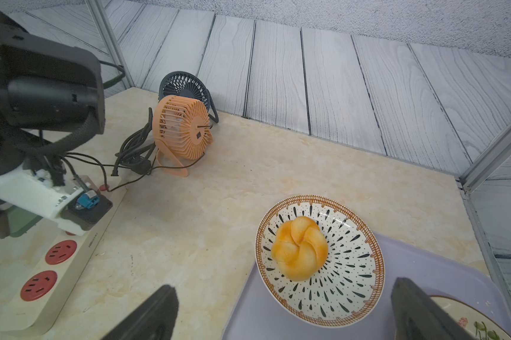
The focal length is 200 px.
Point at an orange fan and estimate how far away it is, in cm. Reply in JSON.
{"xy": [180, 126], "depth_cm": 40.2}
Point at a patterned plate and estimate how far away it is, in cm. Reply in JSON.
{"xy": [332, 299], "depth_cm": 28.6}
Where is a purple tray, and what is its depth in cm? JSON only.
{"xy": [259, 319], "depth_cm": 27.4}
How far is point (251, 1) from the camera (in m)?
0.501
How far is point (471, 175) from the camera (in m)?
0.486
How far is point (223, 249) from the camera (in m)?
0.341
